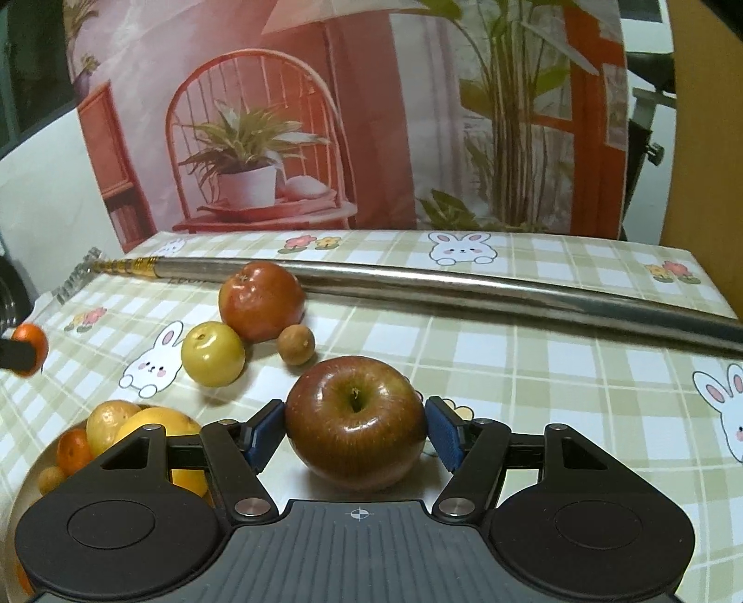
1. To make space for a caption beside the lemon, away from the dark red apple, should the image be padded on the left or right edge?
Left.
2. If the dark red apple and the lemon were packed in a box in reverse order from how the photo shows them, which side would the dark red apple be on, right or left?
Left.
